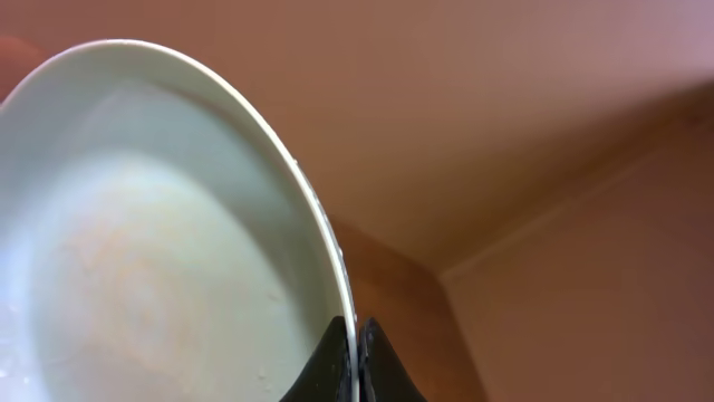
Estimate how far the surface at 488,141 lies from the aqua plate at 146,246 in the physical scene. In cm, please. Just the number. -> 65.3
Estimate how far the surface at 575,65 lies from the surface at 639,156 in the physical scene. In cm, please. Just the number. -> 30.2
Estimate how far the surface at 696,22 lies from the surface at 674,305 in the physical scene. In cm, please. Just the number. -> 46.3
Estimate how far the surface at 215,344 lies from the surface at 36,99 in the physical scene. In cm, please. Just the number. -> 10.9
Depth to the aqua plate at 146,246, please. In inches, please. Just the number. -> 5.2
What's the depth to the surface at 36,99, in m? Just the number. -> 0.129
